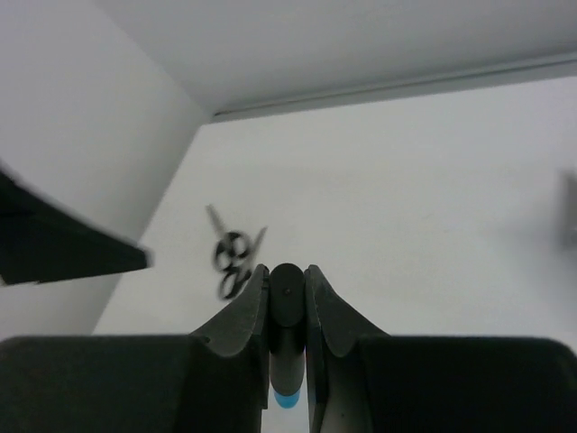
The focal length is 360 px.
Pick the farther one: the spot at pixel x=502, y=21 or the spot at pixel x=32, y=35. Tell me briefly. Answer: That's the spot at pixel x=32, y=35.
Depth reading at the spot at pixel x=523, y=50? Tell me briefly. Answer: It's about 44.4 centimeters away.
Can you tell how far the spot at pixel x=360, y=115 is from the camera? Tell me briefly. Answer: The camera is 52.9 centimeters from the spot at pixel x=360, y=115.
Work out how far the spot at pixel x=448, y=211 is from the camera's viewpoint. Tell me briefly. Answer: Its depth is about 38.5 centimeters.
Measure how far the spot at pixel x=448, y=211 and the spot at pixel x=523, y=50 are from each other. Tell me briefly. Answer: About 24.6 centimeters, straight-line.
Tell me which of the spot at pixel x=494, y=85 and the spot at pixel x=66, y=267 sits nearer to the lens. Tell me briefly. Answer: It looks like the spot at pixel x=66, y=267 is nearer.
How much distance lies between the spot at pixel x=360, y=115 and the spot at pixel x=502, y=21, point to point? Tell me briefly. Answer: About 20.4 centimeters.
